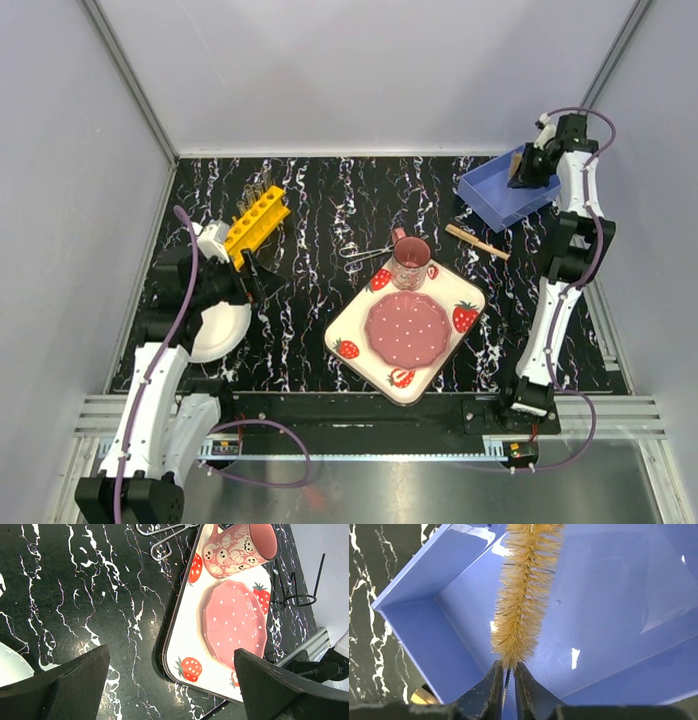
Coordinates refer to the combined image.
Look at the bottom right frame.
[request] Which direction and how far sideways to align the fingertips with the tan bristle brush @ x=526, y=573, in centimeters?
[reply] Looks like 0.9 centimetres to the right.
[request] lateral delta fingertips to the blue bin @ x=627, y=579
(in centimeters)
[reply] It comes to 9.3 centimetres to the right.
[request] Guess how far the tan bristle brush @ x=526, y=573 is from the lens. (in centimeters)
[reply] The tan bristle brush @ x=526, y=573 sits about 11.1 centimetres away.
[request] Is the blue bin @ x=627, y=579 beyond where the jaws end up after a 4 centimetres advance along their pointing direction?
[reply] Yes.
